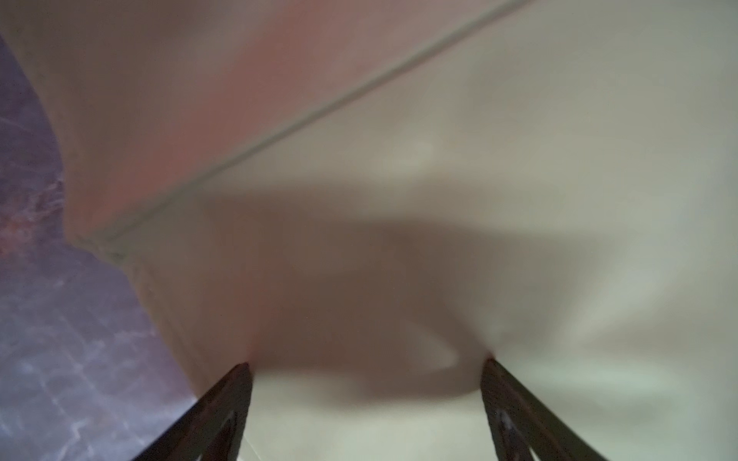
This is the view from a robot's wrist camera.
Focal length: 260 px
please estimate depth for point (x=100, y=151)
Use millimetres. 87 mm
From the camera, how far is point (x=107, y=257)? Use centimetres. 9.3 cm
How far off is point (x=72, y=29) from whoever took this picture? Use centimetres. 8.2 cm
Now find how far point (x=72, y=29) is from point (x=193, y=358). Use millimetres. 110 mm
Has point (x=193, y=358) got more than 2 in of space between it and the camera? Yep
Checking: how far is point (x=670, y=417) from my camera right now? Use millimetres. 92 mm
